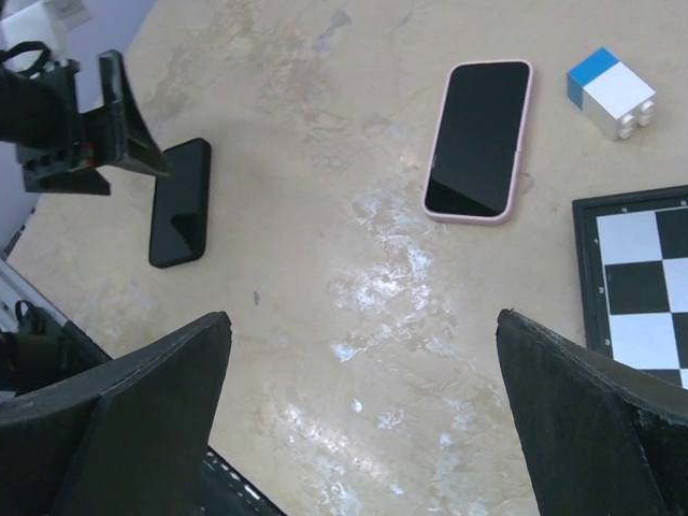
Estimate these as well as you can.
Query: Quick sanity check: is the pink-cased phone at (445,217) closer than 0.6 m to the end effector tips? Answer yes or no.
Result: Yes.
